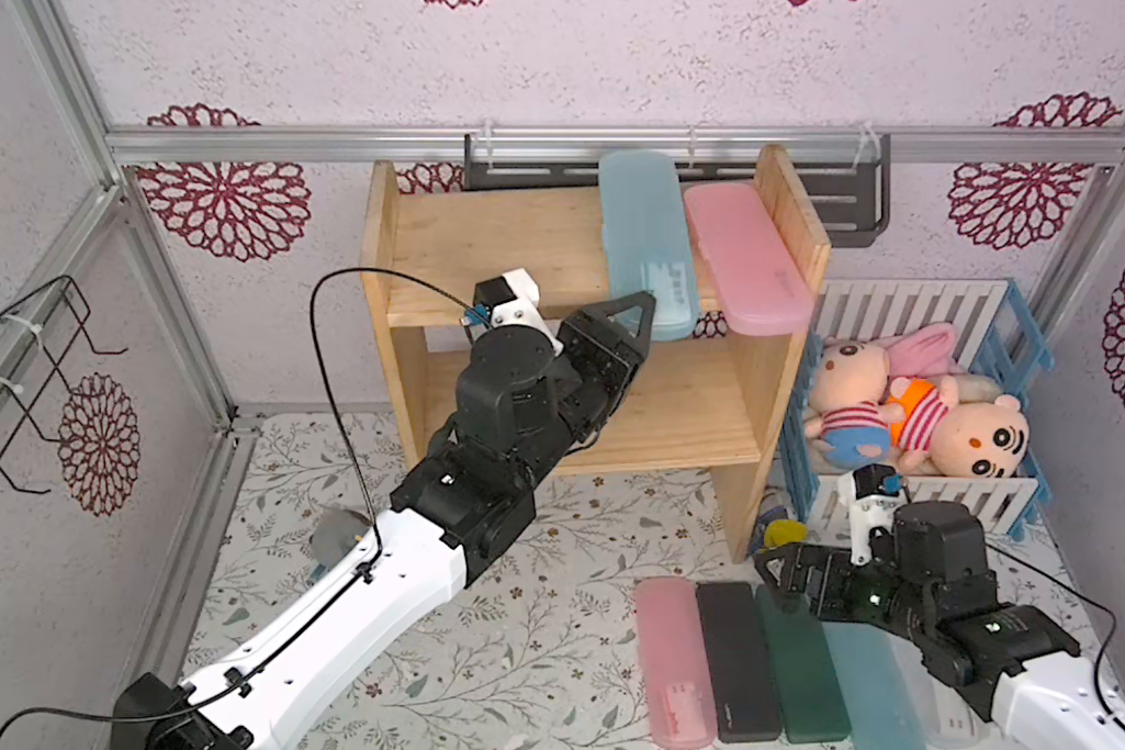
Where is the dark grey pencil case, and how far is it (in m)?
(745, 674), 0.943 m
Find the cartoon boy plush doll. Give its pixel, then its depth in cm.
(931, 428), 105.5 cm
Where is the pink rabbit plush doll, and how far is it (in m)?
(851, 425), 1.059 m
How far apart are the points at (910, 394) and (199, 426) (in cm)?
103.0
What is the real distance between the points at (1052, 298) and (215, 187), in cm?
110.1
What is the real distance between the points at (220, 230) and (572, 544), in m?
0.610
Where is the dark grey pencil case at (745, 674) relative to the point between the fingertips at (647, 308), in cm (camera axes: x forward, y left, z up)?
23.7, -13.6, -37.2
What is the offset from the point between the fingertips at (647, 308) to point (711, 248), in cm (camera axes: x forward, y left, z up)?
5.0, -6.4, 6.6
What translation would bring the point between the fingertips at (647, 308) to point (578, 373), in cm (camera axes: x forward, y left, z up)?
-7.7, 5.9, -6.7
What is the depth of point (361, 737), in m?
0.916
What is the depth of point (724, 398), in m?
0.958
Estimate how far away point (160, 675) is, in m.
0.986
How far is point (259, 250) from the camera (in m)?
1.074
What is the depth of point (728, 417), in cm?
94.1
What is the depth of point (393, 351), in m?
0.746
